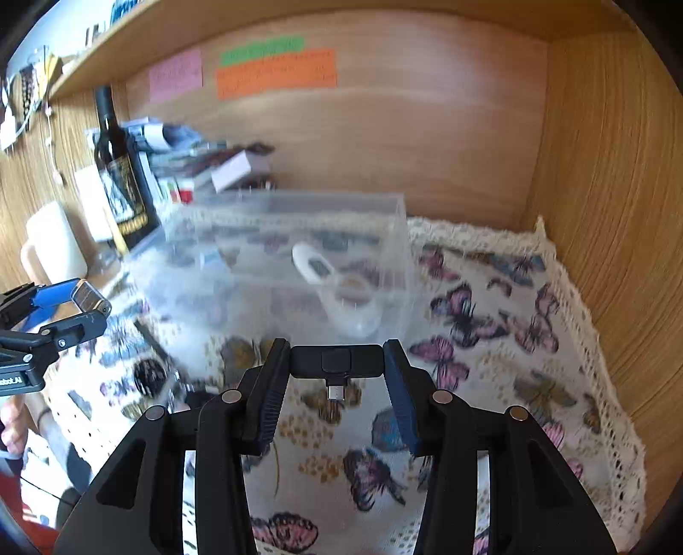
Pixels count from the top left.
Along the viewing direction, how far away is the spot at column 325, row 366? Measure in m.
Approximately 0.114 m.
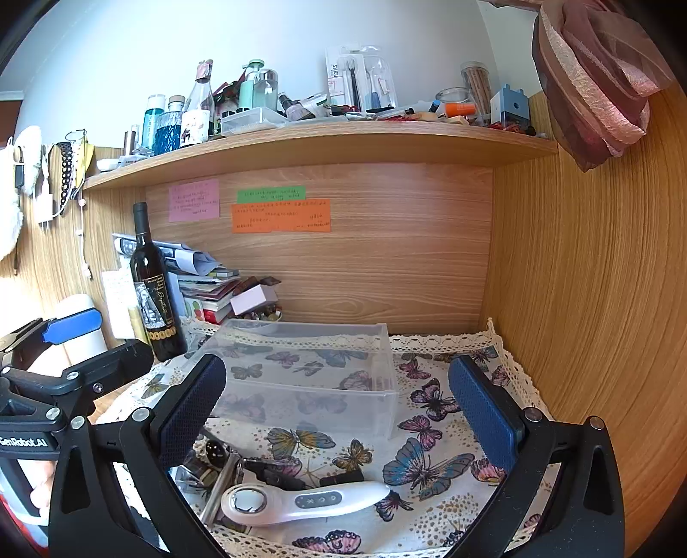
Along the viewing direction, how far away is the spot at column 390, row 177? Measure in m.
Approximately 0.450 m.
